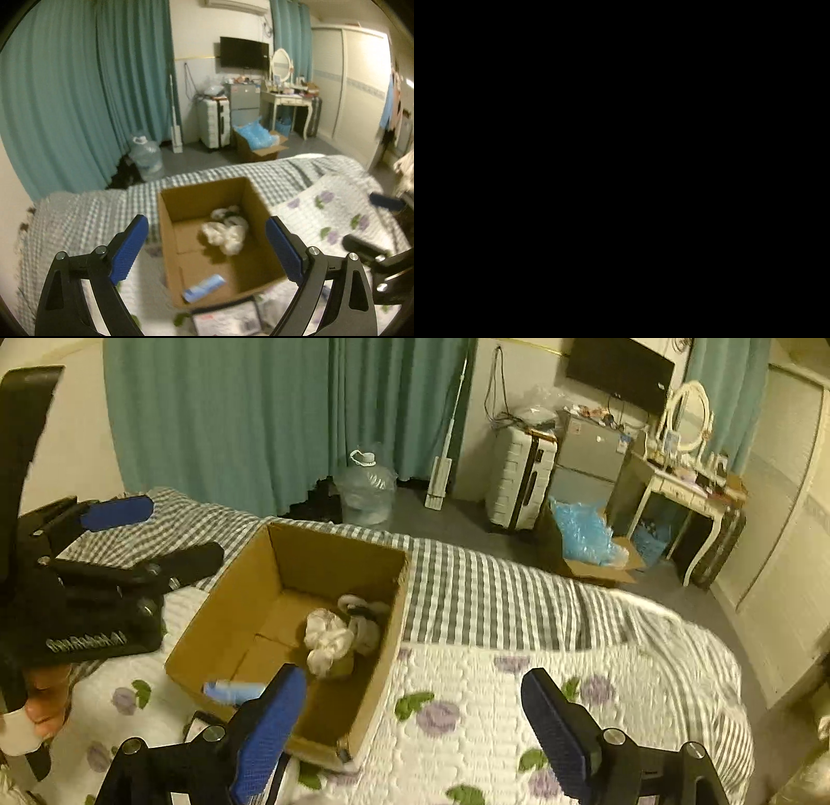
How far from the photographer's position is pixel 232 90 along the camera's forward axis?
152.5 centimetres

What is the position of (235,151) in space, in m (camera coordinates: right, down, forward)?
(0.371, -0.277, 1.884)

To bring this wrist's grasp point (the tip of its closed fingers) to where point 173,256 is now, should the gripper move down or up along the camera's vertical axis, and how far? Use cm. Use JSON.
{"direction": "down", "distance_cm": 11.2}

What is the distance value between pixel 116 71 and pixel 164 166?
1338mm

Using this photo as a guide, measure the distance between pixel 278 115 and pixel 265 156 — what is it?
1.038m

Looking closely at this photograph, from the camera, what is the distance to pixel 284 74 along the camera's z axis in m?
1.785

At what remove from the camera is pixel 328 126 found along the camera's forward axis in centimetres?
192.7

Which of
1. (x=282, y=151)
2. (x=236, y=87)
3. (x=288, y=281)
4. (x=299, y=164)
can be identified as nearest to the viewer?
(x=288, y=281)

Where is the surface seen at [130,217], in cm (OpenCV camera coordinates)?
(-19.0, 11.2, 36.9)

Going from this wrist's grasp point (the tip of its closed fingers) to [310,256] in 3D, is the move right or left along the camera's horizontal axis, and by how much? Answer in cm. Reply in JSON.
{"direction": "right", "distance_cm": 5.6}

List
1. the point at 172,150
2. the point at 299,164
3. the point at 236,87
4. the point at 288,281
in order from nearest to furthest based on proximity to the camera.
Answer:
the point at 288,281
the point at 299,164
the point at 236,87
the point at 172,150

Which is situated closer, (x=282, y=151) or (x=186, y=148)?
(x=282, y=151)

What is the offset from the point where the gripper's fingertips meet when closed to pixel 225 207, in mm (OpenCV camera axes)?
(46, 43, 233)

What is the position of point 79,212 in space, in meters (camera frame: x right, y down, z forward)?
(-0.395, 0.120, 0.377)

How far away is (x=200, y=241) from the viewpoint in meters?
0.326

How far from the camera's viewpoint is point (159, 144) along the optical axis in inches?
83.44

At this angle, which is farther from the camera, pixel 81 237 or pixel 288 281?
pixel 81 237

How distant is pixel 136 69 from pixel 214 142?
52.44 inches

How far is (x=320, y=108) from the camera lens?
6.031 ft

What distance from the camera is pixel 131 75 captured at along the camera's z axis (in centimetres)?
148.9

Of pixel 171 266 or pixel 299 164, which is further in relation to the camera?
pixel 299 164

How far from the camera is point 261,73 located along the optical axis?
5.837 feet

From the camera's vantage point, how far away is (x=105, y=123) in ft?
4.960

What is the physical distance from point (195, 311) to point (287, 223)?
0.921 feet

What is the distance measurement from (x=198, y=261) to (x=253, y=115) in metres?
1.795

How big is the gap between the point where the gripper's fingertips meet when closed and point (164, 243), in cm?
13.3

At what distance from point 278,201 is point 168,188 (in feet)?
0.935
